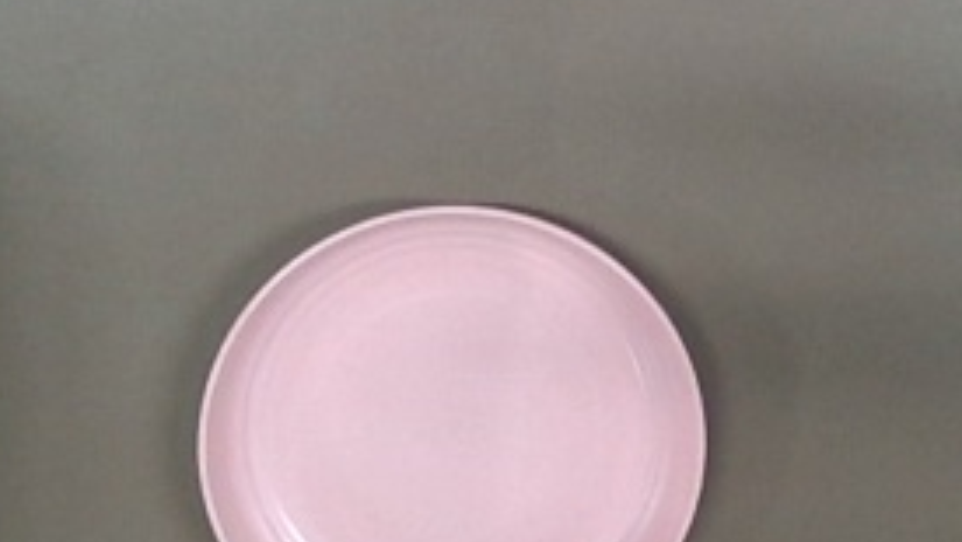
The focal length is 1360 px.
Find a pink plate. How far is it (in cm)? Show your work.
Location: (449, 428)
Edge pixels: (201, 444), (704, 444)
Span in pixels = 704 - 201 = 503 px
Actual span ≈ 20.1 cm
Depth = focal length × actual span / span in pixels = 1360 × 20.1 / 503 = 54.3 cm
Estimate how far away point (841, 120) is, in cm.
54.7
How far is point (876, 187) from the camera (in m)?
0.55
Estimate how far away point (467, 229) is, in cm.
53.7
